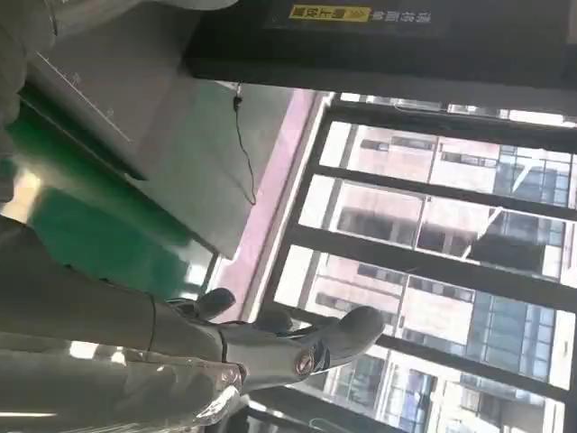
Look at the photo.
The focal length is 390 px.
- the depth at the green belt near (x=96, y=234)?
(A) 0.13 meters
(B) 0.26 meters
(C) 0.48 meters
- C
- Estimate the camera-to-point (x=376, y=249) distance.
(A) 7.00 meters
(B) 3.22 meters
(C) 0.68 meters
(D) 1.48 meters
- B
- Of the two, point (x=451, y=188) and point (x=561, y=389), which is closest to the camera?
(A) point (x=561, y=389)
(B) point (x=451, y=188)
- A
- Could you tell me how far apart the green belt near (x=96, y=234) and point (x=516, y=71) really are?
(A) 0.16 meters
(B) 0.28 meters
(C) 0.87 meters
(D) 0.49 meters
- D
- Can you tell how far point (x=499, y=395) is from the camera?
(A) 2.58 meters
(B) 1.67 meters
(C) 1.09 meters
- A
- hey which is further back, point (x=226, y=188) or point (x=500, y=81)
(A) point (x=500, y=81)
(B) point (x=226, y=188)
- B
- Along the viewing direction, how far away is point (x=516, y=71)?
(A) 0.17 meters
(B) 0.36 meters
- B
